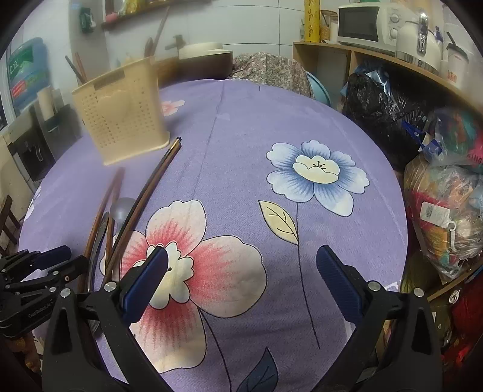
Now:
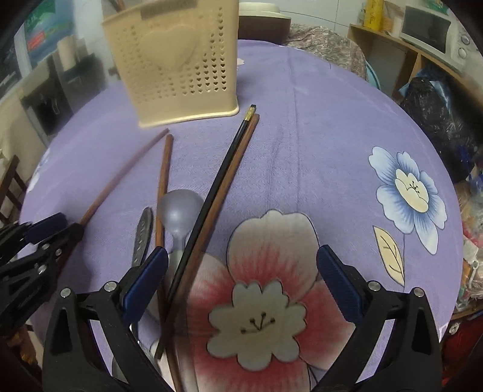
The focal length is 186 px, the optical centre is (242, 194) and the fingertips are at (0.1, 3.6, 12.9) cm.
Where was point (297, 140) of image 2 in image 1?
[204, 155]
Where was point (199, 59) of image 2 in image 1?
[134, 112]
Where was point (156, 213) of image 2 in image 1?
[110, 213]
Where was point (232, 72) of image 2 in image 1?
[157, 117]
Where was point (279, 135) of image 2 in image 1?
[192, 154]
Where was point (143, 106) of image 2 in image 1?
[105, 149]
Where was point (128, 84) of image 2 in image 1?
[93, 134]
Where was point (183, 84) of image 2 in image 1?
[127, 130]
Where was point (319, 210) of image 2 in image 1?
[210, 196]
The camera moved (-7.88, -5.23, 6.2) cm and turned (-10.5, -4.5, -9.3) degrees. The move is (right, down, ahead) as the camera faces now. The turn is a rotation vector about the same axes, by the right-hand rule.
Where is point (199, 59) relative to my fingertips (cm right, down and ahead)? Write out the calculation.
In image 1: (134, 112)
Lens distortion: too large to triangulate
Depth ≈ 14.7 cm
Right of the camera ≈ -4.3 cm
Down from the camera ≈ -13.6 cm
Offset = (right, down, depth) - fingertips = (-4.3, -13.6, 14.7) - (0.1, 3.6, 12.9) = (-4.4, -17.2, 1.8) cm
If I closed now, would that point be between the fingertips? no
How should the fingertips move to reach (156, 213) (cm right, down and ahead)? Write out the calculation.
In image 1: (110, 213)
Lens distortion: significant, but it mostly cancels in the depth
With the camera's turn undone = (110, 213) rotated by (10.5, 4.5, 9.3) degrees = (131, 159)
Parallax in y = 159 - 213 = -54 px
Pixels from centre = 159 - 194 = -35 px
Depth = (focal length * move down - pixels from centre * move ahead) / parallax = (186 * (-5.23) - (-35) * 6.2) / (-54) = (-972.78 - (-217)) / (-54) = -755.78 / (-54) = 14.0 cm
Right of the camera ≈ -7.0 cm
Down from the camera ≈ 1.6 cm
Offset = (right, down, depth) - fingertips = (-7.0, 1.6, 14.0) - (0.1, 3.6, 12.9) = (-7.1, -2.0, 1.1) cm
If I closed now, would that point be between the fingertips? no
